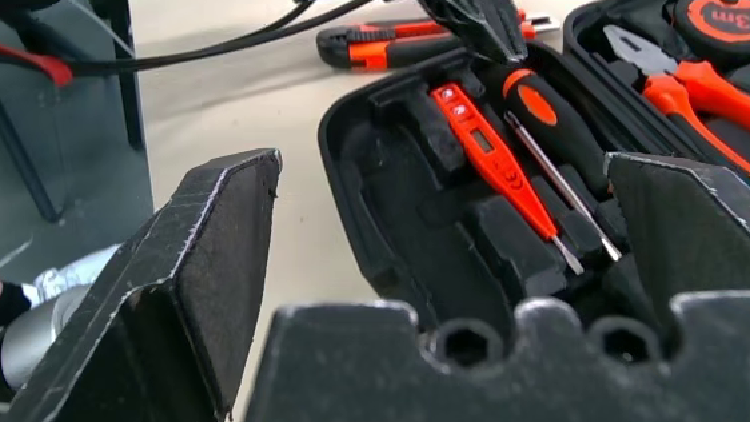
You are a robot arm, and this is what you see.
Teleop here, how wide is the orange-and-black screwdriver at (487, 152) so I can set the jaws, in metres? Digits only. 0.016
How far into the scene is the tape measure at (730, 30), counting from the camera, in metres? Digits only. 0.299
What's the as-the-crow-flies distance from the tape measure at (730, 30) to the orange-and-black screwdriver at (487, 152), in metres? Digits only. 0.164
